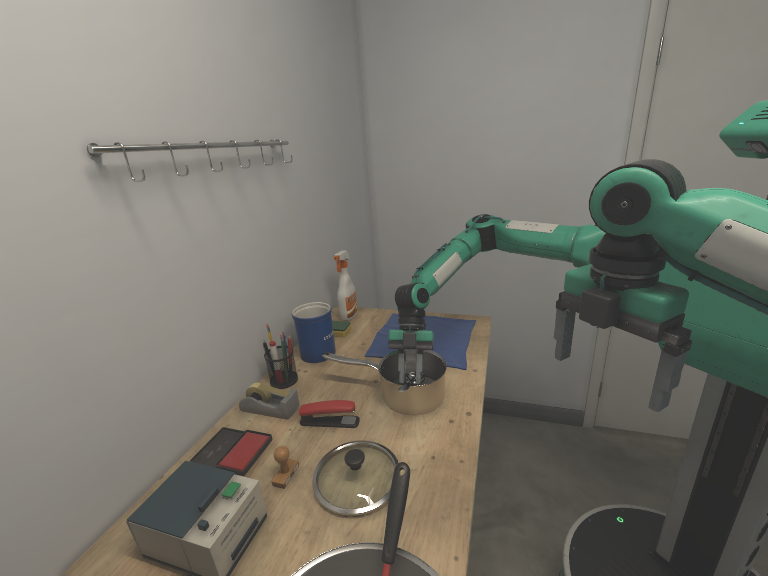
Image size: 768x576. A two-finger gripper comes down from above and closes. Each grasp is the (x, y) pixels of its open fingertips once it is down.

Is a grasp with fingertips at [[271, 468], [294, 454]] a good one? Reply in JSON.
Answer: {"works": true}

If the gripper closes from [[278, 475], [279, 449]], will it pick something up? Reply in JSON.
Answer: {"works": true}

